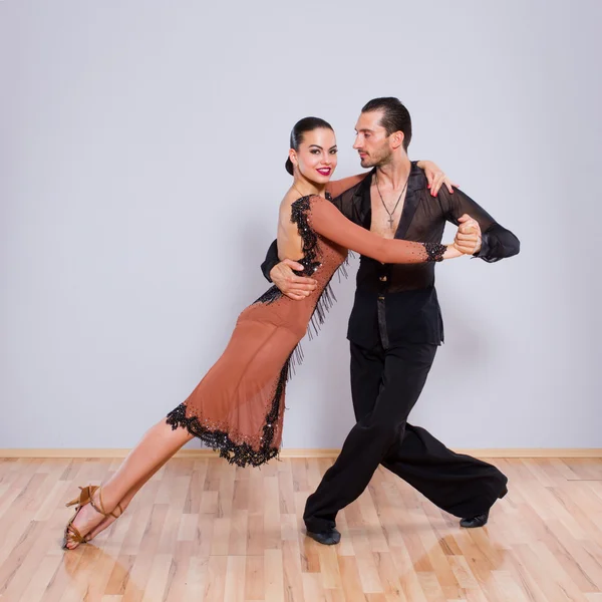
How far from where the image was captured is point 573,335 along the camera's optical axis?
4.72 m

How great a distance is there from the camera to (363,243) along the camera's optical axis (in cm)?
334

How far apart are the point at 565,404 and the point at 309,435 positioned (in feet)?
4.12

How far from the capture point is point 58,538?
3.68 m

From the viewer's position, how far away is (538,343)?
4.72m

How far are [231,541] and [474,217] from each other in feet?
4.94

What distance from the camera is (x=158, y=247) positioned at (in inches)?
180

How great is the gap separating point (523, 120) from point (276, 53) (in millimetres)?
1178

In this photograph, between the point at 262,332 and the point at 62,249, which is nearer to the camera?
the point at 262,332

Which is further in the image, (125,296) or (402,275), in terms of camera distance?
(125,296)

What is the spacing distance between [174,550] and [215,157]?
1.82 metres

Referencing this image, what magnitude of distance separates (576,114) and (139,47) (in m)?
2.03

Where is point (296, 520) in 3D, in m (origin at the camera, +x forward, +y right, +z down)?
(3.91, -0.02, 0.87)

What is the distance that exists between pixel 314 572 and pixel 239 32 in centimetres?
242

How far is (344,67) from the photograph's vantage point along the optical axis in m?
4.47

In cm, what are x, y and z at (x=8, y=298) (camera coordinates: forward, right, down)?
(460, -137, -1)

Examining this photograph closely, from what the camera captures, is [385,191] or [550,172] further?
[550,172]

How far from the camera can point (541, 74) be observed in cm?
452

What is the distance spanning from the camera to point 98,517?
11.7ft

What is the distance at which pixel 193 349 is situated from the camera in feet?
15.3

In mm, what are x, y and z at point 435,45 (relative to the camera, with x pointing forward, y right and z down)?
(4488, 617, -1167)
